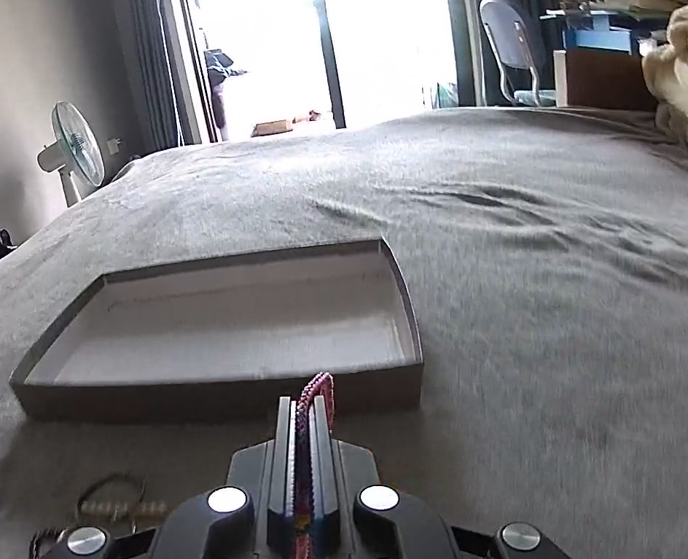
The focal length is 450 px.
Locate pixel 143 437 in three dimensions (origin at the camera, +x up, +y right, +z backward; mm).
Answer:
(-102, -128, -257)

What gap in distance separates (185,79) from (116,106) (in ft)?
1.486

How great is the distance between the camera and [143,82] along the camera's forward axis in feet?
7.579

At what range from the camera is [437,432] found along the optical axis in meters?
0.249

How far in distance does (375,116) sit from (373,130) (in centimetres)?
182.6

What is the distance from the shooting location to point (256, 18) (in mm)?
2638

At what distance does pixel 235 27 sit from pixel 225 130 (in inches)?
30.09

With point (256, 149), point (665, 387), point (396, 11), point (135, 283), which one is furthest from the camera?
point (396, 11)

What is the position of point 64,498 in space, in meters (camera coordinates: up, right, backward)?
(-0.131, -0.165, -0.206)

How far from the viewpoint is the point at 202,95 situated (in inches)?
102.98

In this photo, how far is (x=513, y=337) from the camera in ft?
1.053

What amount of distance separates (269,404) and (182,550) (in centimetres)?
20.5

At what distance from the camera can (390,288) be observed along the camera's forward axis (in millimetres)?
388

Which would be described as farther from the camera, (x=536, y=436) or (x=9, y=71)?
(x=9, y=71)

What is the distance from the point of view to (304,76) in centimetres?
279.2

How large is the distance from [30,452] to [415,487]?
0.255 meters

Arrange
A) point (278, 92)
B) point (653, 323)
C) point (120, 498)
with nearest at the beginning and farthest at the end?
point (120, 498), point (653, 323), point (278, 92)

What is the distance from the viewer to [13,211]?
1523 millimetres

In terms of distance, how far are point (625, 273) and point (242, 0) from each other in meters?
3.040

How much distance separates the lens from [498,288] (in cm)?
38.2

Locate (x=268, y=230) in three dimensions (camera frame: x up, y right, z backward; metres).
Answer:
(0.063, -0.096, -0.570)

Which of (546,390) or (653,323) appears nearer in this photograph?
(546,390)

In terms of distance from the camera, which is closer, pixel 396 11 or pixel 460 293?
pixel 460 293
